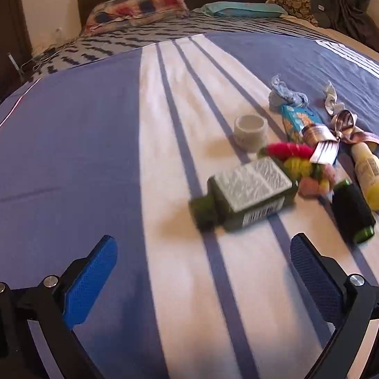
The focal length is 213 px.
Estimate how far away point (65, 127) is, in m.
0.256
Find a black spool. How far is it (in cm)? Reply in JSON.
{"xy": [353, 211], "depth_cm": 12.8}
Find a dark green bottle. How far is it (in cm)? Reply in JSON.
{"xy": [245, 194], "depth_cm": 13.7}
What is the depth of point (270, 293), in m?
0.113
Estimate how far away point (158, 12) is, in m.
0.940
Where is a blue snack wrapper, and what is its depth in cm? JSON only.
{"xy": [297, 121], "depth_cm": 19.6}
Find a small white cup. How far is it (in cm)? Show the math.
Location: (251, 132)
Endpoints: (233, 133), (267, 133)
Span in pixels = 267 - 233 = 34 px
True span: about 3.1 cm
Distance from the camera = focal length * true span / span in pixels = 213 * 3.1 / 34 = 19.4 cm
